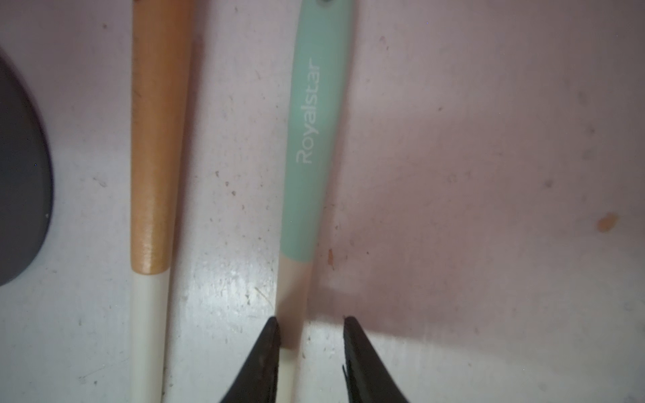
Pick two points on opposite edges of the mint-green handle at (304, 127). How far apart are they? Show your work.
Real span ~ 1.9 cm
Opposite edges: (288, 125), (335, 132)
Span in the image = sqrt((335 - 288)**2 + (132 - 125)**2) = 48 px
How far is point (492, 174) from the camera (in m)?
0.095
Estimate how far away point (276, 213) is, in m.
0.106
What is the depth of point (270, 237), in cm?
10.9
